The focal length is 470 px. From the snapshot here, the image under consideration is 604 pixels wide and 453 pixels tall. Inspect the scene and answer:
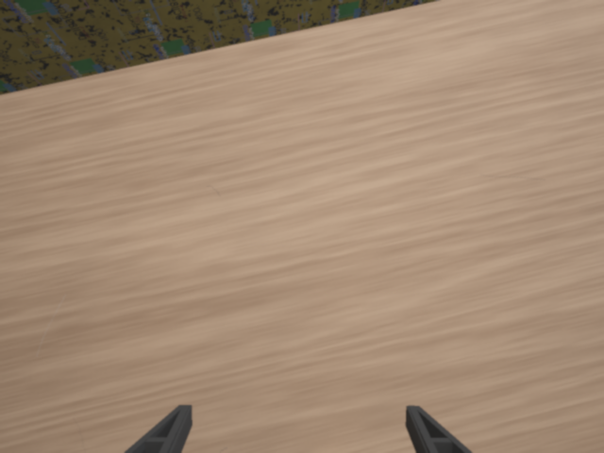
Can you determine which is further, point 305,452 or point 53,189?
point 53,189

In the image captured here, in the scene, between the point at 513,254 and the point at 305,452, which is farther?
the point at 513,254

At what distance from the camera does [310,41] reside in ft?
0.985

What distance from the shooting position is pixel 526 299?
0.262 m

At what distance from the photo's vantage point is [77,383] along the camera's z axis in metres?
0.255

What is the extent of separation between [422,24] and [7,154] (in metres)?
0.271

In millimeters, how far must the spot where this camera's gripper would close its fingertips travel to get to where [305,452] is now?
106

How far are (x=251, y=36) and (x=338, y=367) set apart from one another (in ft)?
2.304

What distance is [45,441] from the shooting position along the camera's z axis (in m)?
0.248

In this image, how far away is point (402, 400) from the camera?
250 millimetres

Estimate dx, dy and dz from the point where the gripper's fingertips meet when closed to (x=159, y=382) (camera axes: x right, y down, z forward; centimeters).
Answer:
(-7.6, 2.2, 9.9)

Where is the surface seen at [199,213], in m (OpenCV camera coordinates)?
(-0.060, -0.007, 0.275)

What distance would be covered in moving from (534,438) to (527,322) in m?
0.059

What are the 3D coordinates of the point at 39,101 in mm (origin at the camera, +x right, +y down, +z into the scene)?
(-164, -78, 293)

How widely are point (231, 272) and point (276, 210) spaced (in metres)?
0.044

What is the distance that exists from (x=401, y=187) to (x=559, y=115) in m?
0.108

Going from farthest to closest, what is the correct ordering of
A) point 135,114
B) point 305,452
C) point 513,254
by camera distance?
point 135,114 > point 513,254 > point 305,452

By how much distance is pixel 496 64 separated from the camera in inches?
11.60

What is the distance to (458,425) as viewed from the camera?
0.247m

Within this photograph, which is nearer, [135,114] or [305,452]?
[305,452]

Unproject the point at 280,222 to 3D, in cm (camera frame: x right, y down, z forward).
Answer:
(-1.2, -0.2, 27.4)

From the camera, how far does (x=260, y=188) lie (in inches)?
10.96

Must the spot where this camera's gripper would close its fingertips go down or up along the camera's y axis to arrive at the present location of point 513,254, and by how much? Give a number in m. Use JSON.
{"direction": "up", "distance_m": 0.047}

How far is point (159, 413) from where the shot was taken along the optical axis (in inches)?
9.87

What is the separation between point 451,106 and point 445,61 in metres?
0.030

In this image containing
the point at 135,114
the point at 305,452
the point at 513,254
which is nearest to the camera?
the point at 305,452
